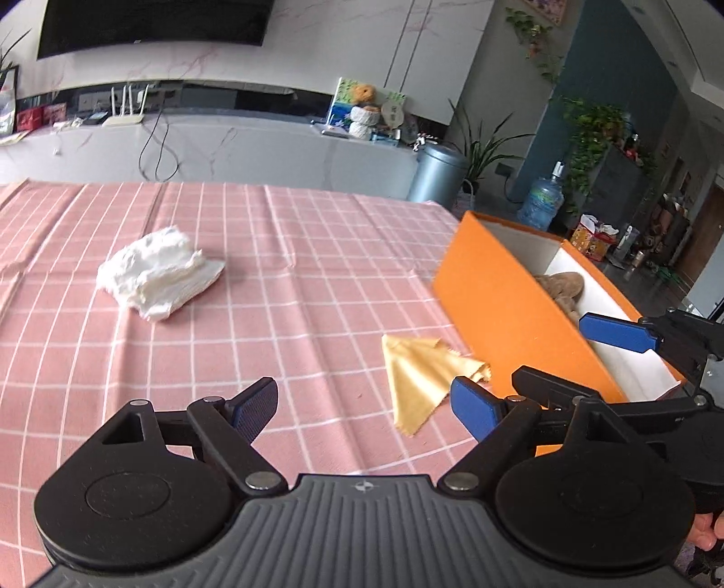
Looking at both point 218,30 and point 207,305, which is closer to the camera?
point 207,305

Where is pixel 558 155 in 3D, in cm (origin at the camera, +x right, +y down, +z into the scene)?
(149.2, -112.4, 211.3)

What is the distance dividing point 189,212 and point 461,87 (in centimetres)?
182.9

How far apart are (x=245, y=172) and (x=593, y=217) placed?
8.346 ft

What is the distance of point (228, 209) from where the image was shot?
45.0cm

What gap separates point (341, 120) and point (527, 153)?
1402 millimetres

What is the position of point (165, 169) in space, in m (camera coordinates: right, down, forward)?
(-0.860, -0.574, 1.205)

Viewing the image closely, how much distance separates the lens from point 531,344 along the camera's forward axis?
0.27 meters

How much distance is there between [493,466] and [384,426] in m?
0.20

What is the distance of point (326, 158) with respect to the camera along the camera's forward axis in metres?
1.47

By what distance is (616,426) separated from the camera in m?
0.07

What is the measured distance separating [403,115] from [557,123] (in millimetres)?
1293

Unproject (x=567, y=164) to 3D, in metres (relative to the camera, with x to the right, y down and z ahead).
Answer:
(1.597, -1.075, 2.153)

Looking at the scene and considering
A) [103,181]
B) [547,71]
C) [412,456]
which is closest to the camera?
[412,456]

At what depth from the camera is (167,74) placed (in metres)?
1.11

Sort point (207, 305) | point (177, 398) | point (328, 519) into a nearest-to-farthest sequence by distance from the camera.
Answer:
point (328, 519), point (177, 398), point (207, 305)

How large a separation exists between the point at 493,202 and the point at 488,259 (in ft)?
7.27

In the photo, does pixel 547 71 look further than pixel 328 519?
Yes

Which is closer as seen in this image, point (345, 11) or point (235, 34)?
point (235, 34)

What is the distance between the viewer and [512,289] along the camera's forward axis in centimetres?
29.8

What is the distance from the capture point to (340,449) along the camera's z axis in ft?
0.74

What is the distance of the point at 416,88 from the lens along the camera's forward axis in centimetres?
156.8

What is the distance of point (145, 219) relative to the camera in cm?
37.7
